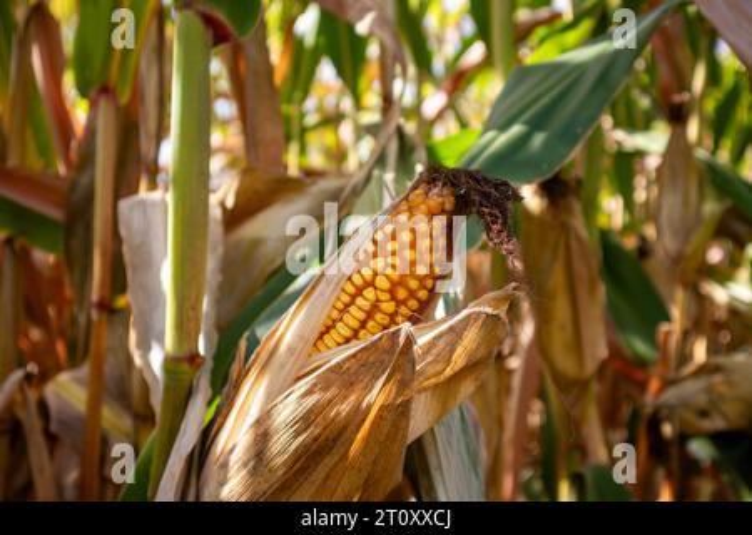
- Does the corn stalk seen at column 186, row 231 stretch wider than 0.03 m?
- No.
- Tell me how wide the dried corn husk seen at column 356, row 410 is. Answer in meters.
- 0.079 m.
- How wide is the corn cob where the fingers would close on it? Answer in meters.
- 0.043 m.
- What's the z-distance of the dried corn husk seen at column 356, row 410 from the camera? Answer in meters.
- 0.835 m.
- In this picture, how far from the camera is the corn cob? Answer in meters.
- 0.830 m.
- What distance separates the corn stalk seen at column 186, row 231 from the camera? Answer in meters.
- 0.844 m.
